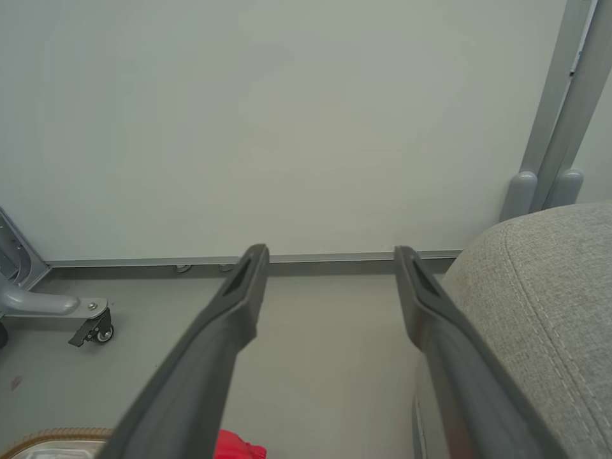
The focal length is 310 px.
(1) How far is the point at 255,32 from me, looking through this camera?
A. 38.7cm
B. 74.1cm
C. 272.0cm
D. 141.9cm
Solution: A.
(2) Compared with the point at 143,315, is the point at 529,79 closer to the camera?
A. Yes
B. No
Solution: A.
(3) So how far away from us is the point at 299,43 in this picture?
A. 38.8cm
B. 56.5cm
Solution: A.
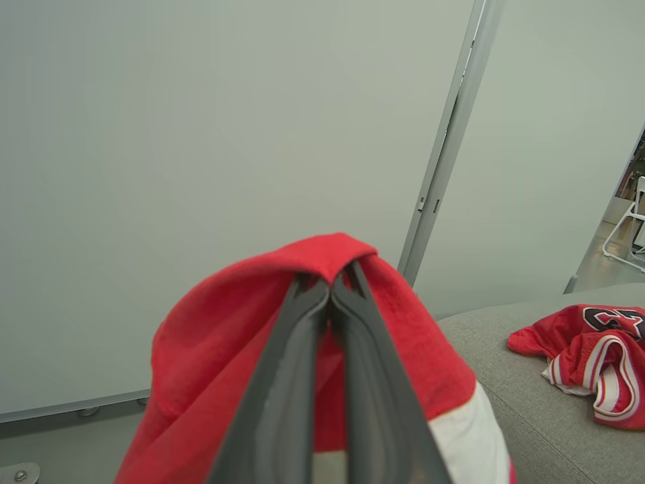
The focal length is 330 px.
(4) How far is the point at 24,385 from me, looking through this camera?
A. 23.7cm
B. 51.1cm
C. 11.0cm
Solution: B.
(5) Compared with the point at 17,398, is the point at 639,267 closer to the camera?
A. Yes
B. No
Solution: B.
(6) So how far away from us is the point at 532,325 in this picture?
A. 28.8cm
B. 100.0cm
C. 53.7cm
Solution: C.
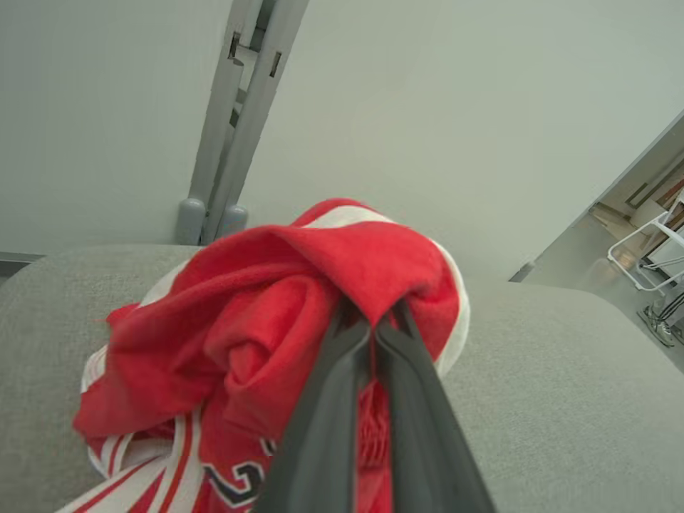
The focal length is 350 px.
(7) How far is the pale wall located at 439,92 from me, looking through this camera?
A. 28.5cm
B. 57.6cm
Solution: B.
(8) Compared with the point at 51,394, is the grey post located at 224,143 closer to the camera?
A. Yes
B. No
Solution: B.
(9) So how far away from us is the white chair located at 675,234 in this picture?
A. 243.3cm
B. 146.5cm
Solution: A.
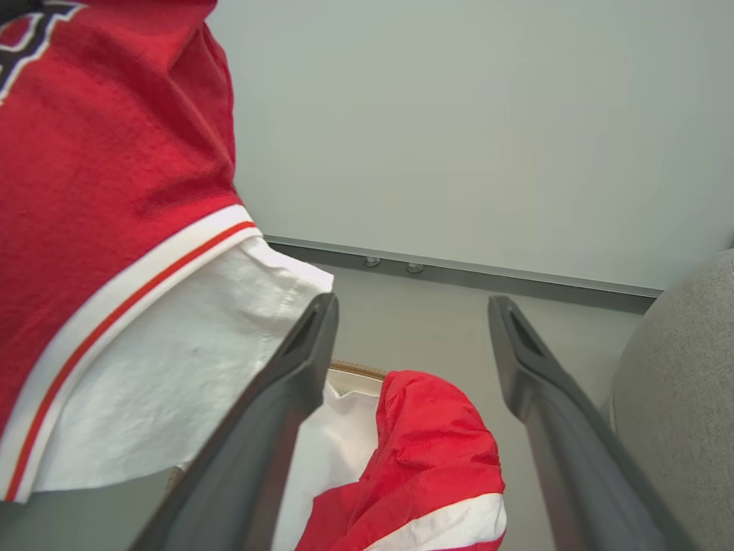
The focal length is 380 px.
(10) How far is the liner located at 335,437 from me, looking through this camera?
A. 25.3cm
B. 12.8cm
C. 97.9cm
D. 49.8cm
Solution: D.
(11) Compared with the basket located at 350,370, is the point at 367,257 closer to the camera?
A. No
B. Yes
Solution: A.
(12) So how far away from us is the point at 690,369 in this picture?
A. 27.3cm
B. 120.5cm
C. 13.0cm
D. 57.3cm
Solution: A.
